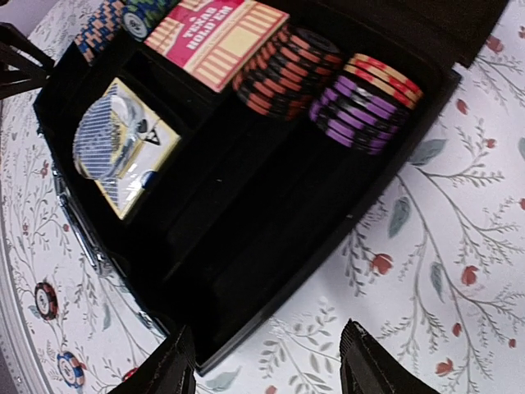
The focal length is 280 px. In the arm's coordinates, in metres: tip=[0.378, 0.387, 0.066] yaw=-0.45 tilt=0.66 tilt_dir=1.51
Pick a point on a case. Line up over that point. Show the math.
Case: at (256, 196)
Going straight down, the gripper lands at: (296, 304)
Error right in the picture ≈ -0.017 m
Error up in the picture ≈ 0.060 m
Picture right, in the arm's axes = (cos(yaw), sin(yaw)) = (cos(-0.45), sin(-0.45)) = (0.900, -0.435)
Picture up, in the arm's axes = (-sin(yaw), cos(yaw)) = (0.435, 0.900)
Move = error right · picture right + error up · picture up = -0.017 · (0.900, -0.435) + 0.060 · (0.435, 0.900) = (0.011, 0.061) m
Target = tip + move = (0.378, 0.387) + (0.011, 0.061) = (0.389, 0.448) m
Length of the move = √(0.011² + 0.061²) = 0.062 m
Lined up before the move (within 0.02 m)? 0.062 ≥ 0.02, so no
